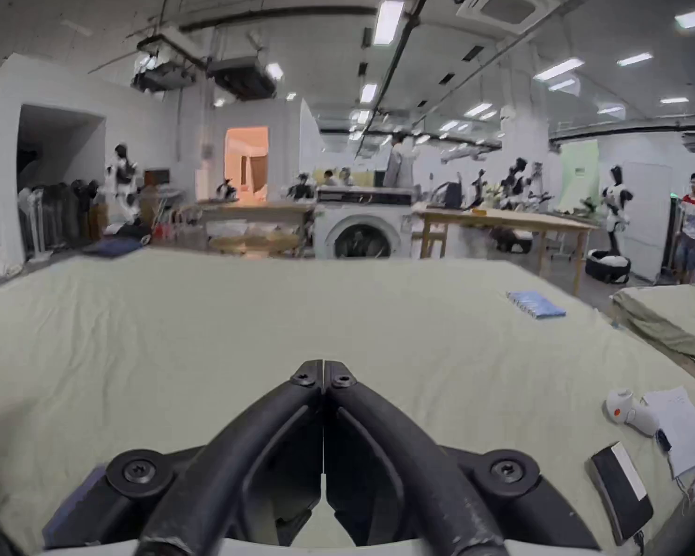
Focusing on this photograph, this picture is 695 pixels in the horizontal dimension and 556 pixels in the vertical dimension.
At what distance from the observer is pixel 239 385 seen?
1.234 feet

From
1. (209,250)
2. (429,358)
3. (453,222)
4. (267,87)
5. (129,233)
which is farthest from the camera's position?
(267,87)

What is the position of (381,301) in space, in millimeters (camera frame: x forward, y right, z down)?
(715, 92, 64)

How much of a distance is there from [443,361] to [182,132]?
6.901 metres

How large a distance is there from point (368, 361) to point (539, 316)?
0.508 m

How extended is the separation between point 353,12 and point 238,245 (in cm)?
386.8

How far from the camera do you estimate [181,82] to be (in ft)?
13.279

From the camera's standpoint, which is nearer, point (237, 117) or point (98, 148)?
point (98, 148)

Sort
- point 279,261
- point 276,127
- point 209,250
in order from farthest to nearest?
point 276,127 > point 209,250 > point 279,261

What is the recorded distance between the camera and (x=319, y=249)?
1615 millimetres

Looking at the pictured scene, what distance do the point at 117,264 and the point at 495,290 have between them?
136.7 centimetres

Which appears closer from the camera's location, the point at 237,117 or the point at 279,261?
the point at 279,261

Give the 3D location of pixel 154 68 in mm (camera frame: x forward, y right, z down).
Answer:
(3248, -3919, -4205)

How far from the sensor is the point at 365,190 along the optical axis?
1.505 meters

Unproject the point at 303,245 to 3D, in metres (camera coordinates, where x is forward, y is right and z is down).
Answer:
(1.918, -0.323, -0.235)

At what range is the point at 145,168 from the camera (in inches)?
164.87

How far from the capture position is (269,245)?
1865mm

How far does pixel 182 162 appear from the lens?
5033mm

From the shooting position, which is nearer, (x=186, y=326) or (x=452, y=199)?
(x=186, y=326)

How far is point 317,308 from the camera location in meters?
0.656

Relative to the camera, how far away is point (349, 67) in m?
6.891

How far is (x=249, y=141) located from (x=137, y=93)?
3.082 metres

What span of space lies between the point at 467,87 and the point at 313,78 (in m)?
5.090
